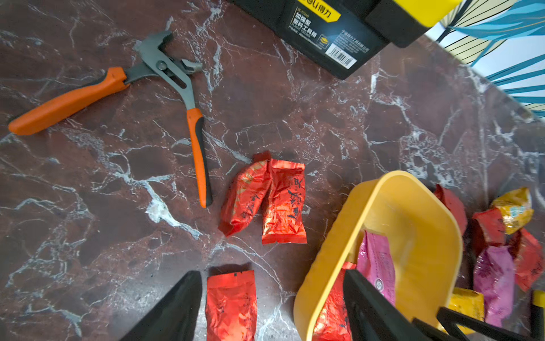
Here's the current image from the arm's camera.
How far is it, along the gripper's heading, from the fingertips to the pink tea bag at column 375, row 263? Report lengths in inches.
=> Roughly 4.3 in ahead of the tips.
How far is it, along the gripper's heading, from the fingertips to the red tea bag at column 231, row 303? Report lengths in inches.
=> Roughly 2.5 in ahead of the tips.
To get my fingers lined up with the pink tea bag at column 375, row 263, which way and how far do I move sideways? Report lengths in inches.
=> 5.4 in right, more or less.
Which direction, up or down in its own view, must the hand go to point right at the red tea bag at column 231, row 303?
=> Move down in the image.
L/R offset to the red tea bag at column 231, row 303 from the tips? Report lengths in inches.
=> 1.8 in left, approximately.
